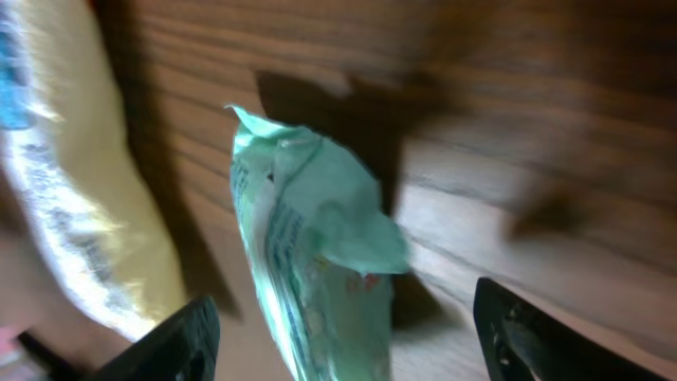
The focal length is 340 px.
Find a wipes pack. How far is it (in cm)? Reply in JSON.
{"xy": [325, 247], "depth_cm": 9.3}
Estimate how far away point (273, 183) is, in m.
0.09
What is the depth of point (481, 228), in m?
0.10
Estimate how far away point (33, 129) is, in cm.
12.2
